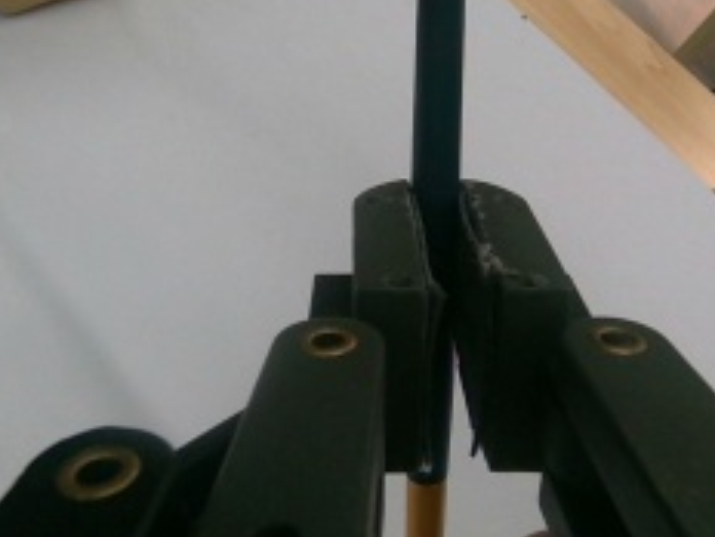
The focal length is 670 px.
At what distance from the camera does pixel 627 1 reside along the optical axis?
165.2 centimetres

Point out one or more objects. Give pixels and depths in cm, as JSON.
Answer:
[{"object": "thin dark pen brush", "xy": [439, 128], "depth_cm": 9.0}]

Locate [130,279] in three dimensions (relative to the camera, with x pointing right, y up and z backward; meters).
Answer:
(-0.072, -0.003, -0.218)

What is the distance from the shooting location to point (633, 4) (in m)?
1.656

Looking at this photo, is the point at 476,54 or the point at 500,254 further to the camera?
the point at 476,54

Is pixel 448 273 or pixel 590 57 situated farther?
pixel 590 57

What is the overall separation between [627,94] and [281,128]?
21.3cm

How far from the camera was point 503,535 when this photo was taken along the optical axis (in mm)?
210

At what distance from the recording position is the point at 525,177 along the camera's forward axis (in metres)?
0.286

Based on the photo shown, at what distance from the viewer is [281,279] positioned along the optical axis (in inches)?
9.12

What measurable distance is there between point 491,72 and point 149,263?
18.2 cm

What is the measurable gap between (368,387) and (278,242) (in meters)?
0.175

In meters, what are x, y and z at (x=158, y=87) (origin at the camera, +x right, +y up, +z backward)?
(-0.074, 0.068, -0.255)

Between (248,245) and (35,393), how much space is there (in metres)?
0.080

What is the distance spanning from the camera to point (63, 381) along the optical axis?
198 millimetres

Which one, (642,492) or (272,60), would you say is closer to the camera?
(642,492)

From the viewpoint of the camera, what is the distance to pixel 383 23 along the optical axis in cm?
30.7

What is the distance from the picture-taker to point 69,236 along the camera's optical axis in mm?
219
